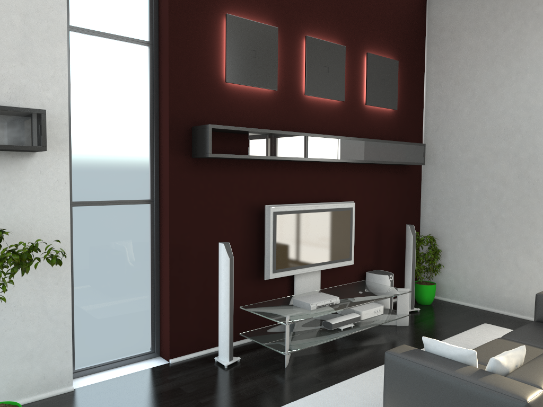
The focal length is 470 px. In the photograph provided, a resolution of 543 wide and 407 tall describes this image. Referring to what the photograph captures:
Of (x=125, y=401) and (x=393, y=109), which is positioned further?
(x=393, y=109)

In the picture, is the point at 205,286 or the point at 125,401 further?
the point at 205,286

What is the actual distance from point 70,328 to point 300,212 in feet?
8.55

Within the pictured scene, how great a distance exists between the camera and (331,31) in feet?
18.8

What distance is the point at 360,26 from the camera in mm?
6074

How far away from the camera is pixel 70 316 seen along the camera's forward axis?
3.92 metres

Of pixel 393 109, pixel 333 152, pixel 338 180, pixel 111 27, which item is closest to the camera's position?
pixel 111 27

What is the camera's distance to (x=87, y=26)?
409cm

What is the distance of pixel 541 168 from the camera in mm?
5867

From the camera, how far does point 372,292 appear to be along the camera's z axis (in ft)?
18.4

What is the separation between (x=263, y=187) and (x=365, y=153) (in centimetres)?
145

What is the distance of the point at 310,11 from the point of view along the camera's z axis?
5.49 m

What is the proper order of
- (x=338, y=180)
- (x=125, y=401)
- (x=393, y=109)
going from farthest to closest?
(x=393, y=109) > (x=338, y=180) > (x=125, y=401)

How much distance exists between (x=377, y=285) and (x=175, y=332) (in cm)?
269

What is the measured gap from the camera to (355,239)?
623 cm

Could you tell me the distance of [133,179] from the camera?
14.6ft

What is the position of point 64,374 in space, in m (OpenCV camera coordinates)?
(-1.72, 1.43, 3.91)

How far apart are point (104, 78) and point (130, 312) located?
7.15 feet

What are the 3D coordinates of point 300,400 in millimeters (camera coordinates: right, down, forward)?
(232, 1589, 3782)

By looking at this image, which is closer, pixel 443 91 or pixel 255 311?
pixel 255 311

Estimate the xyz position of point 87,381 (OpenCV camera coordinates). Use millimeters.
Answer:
(-1609, 1558, 4118)

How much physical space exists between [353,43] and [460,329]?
148 inches

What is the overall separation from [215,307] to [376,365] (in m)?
1.69
